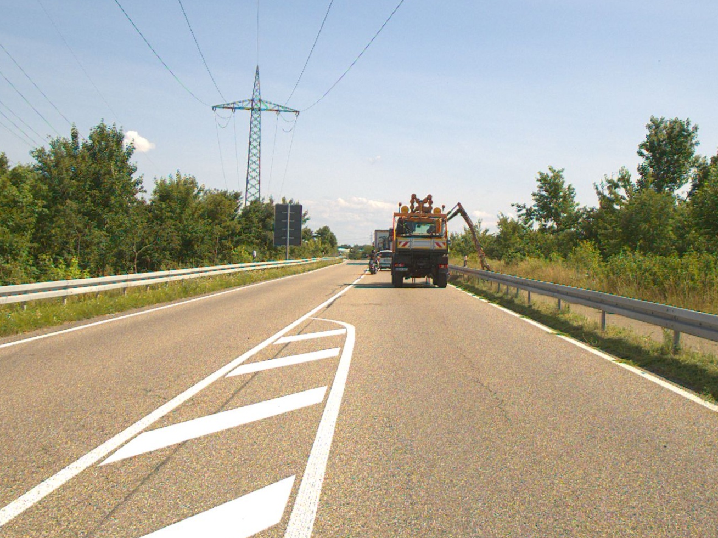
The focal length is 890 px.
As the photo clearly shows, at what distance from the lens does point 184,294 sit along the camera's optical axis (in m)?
26.3

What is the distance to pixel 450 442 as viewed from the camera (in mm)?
7148

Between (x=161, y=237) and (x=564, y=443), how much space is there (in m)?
46.2

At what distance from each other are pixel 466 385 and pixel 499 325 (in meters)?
8.15

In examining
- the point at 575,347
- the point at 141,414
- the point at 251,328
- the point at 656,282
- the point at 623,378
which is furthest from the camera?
the point at 656,282

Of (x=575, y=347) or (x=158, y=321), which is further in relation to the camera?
(x=158, y=321)

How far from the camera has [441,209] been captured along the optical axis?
3876 cm

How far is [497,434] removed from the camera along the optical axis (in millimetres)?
7430

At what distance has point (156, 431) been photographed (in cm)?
738

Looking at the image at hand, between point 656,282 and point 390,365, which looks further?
point 656,282

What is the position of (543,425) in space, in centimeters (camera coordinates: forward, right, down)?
(782, 162, 131)

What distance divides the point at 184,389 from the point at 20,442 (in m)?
2.82

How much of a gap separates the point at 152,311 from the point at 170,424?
1401cm

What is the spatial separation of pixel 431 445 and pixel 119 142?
3931 cm

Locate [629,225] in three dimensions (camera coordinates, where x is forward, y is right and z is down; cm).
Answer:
(4060, 1238, -191)

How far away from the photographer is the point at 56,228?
47.8m

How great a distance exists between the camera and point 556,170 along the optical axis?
56464mm

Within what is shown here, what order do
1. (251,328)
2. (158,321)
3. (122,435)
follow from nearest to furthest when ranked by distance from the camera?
(122,435)
(251,328)
(158,321)

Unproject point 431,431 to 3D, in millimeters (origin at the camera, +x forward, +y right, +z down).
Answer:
(7503, 612, 1306)

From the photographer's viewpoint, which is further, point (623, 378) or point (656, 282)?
point (656, 282)

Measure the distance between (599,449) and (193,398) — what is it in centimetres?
414

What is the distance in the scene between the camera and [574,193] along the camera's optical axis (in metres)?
57.5

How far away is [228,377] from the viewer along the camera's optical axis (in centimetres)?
1051
